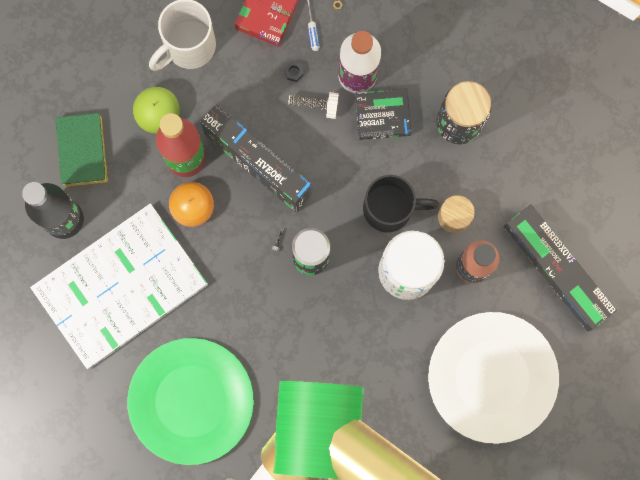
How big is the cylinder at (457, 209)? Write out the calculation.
Physical size ≈ 5.4 cm
Opposite edges: (448, 230), (464, 197)
Apparent size = √((464 - 448)² + (230 - 197)²) = 37 px
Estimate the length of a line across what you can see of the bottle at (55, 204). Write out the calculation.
Physical size ≈ 5.8 cm
Opposite edges: (37, 223), (66, 194)
Apparent size = √((66 - 37)² + (223 - 194)²) = 41 px
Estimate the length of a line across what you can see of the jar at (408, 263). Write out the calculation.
Physical size ≈ 8.3 cm
Opposite edges: (385, 248), (435, 281)
Apparent size = √((435 - 385)² + (281 - 248)²) = 60 px
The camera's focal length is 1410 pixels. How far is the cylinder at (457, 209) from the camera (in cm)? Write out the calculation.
Distance = focal length · physical size / apparent size = 1410 · 5.4 / 37 = 205.8 cm
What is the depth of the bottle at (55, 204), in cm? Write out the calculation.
Distance = focal length · physical size / apparent size = 1410 · 5.8 / 41 = 199.5 cm
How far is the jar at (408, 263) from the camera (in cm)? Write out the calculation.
Distance = focal length · physical size / apparent size = 1410 · 8.3 / 60 = 195.1 cm
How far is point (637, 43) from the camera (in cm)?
213.5
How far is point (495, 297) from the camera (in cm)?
208.2
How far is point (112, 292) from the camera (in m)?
2.056
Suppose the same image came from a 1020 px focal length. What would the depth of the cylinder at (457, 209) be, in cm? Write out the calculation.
Distance = focal length · physical size / apparent size = 1020 · 5.4 / 37 = 148.9 cm
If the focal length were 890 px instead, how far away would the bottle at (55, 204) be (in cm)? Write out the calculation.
Distance = focal length · physical size / apparent size = 890 · 5.8 / 41 = 125.9 cm
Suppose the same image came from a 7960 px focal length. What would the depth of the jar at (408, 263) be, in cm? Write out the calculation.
Distance = focal length · physical size / apparent size = 7960 · 8.3 / 60 = 1101.1 cm
